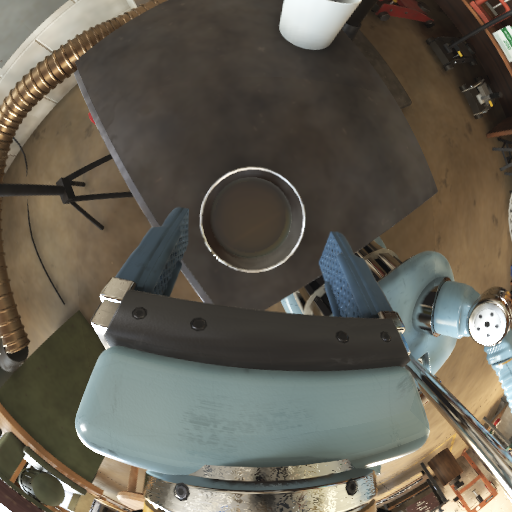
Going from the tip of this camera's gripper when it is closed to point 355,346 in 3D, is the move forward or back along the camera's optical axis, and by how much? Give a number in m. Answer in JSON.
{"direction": "back", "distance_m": 0.092}

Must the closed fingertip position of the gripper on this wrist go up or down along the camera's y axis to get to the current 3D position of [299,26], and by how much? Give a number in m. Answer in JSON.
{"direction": "up", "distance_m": 0.261}

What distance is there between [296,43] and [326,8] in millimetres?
84

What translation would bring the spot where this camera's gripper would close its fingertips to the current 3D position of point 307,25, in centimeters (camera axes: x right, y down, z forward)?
(5.8, -25.5, 1.0)

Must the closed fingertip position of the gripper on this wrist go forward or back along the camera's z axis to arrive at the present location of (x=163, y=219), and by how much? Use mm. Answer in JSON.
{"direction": "forward", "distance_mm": 97}

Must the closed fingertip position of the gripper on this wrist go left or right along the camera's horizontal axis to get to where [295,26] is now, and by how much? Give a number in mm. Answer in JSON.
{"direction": "right", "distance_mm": 46}

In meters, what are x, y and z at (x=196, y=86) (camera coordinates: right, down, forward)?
(-0.072, -0.206, 0.217)

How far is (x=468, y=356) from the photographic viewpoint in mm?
1179

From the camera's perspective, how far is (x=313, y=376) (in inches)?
2.04

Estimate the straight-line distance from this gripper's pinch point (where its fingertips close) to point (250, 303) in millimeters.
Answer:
145

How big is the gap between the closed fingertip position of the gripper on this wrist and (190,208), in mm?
130

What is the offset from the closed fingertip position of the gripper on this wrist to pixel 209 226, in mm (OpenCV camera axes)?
(-46, -15, 62)

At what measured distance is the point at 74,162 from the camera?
2.418 ft

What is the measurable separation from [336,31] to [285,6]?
0.070m

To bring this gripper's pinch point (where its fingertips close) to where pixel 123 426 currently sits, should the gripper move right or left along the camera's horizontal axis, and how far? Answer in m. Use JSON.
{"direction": "left", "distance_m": 0.029}

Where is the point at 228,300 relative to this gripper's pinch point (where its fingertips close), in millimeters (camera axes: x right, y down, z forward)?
(-36, 68, 123)

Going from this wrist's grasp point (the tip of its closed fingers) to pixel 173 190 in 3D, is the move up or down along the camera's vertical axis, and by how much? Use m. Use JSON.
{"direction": "up", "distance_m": 0.063}

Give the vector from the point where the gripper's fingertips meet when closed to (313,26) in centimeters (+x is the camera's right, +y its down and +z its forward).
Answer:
(6.5, -25.3, 0.9)

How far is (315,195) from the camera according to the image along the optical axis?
25.6 centimetres

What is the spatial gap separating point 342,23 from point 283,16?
0.242ft
